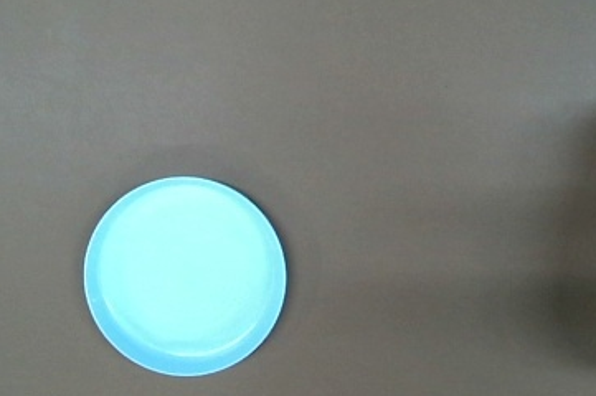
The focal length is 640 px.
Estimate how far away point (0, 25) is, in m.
0.587
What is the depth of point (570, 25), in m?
0.589
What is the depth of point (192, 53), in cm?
58.9
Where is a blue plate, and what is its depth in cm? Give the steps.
Pixel: (184, 264)
Edge pixels: (114, 205), (257, 347)
Span in pixels = sqrt((257 - 114)^2 + (347 - 205)^2) = 202 px
Actual span: about 18.6 cm
Depth = focal length * actual span / span in pixels = 640 * 18.6 / 202 = 58.9 cm
